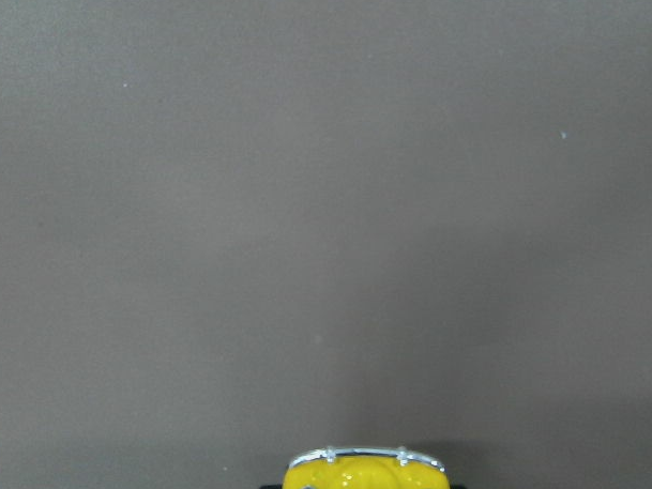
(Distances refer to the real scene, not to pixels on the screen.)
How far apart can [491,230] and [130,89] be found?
0.145 meters

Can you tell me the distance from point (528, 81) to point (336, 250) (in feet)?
0.312

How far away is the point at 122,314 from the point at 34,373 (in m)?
0.042

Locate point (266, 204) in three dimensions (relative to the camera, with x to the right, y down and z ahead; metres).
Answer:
(-0.023, -0.015, 0.187)

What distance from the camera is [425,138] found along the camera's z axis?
18.6cm

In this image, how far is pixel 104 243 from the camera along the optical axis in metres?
0.187

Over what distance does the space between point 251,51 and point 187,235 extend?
0.236 ft

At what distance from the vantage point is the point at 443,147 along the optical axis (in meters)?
0.187

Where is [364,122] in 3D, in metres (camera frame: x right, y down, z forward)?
(0.014, -0.045, 0.185)

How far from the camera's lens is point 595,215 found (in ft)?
0.625

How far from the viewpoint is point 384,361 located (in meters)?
0.194

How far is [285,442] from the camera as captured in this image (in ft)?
0.646

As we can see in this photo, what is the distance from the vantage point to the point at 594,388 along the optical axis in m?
0.197

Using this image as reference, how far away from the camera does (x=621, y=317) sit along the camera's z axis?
0.194m

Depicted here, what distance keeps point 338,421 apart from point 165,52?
0.154 m

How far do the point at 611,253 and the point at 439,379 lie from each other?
0.083 metres

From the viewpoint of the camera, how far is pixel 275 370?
19.4 cm

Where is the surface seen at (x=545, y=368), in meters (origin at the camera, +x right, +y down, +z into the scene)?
(0.087, 0.049, 0.196)
